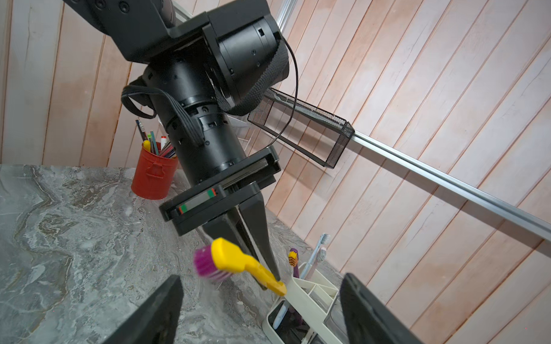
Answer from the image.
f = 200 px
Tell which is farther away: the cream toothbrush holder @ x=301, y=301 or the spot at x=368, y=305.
the cream toothbrush holder @ x=301, y=301
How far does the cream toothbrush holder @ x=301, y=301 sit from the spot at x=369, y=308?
about 30.3 centimeters
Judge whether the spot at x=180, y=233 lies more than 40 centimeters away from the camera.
no
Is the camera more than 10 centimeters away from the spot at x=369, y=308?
no
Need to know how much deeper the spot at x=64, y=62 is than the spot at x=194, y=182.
about 23.4 centimeters
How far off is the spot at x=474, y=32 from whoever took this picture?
about 57.2 centimeters
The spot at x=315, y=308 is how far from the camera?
about 32.6 centimeters
